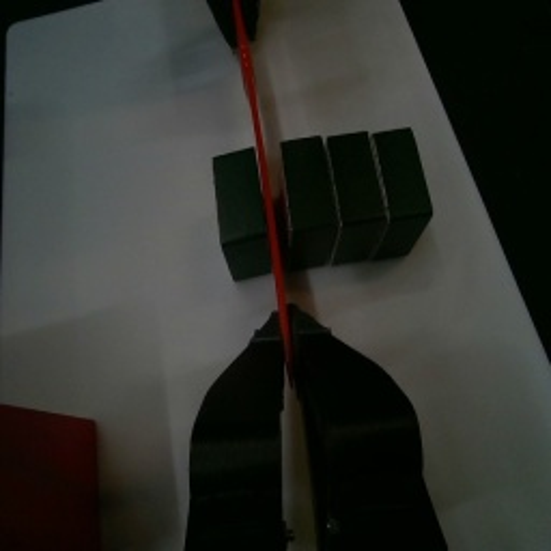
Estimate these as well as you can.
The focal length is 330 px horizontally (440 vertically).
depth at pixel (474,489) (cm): 13.3
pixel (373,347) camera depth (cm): 15.1
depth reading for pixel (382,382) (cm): 8.4
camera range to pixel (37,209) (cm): 17.9
